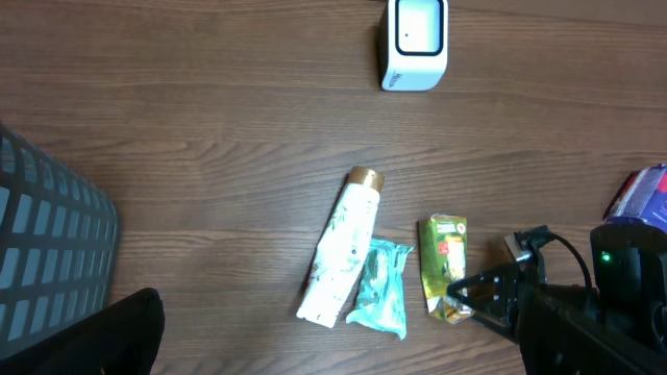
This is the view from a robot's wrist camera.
Operator: How much approach distance remains between the fingertips and the packet at pixel column 378, row 313?
Robot: 9.5 in
Operator: Lateral shift needed to align the end effector with the packet at pixel column 378, row 313?
Robot: right 2.1 in
Operator: Should the arm shift up or down, in the image from its camera, to be aimed at the packet at pixel column 378, row 313?
Robot: down
